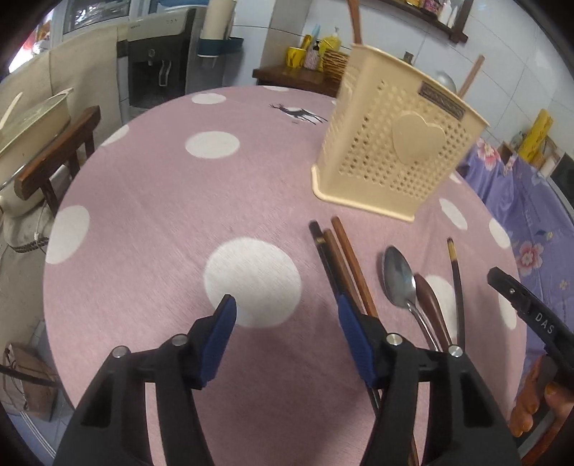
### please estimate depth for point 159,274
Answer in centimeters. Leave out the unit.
13.7

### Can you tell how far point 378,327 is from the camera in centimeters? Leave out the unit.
8.4

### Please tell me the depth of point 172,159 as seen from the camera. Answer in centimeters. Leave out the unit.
21.3

